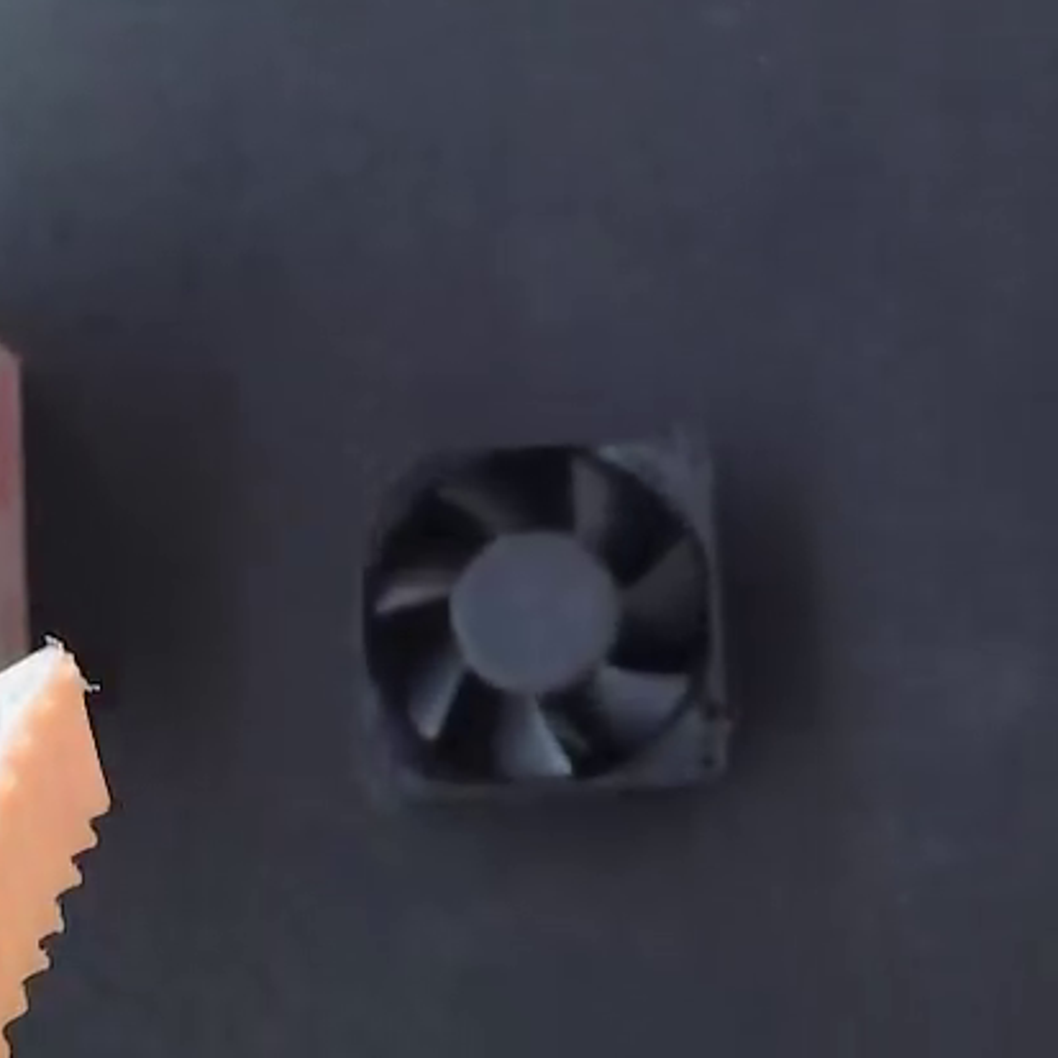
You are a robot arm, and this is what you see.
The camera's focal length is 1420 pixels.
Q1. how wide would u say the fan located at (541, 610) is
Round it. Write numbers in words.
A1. four inches

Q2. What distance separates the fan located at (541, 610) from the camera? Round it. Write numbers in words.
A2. fourteen inches

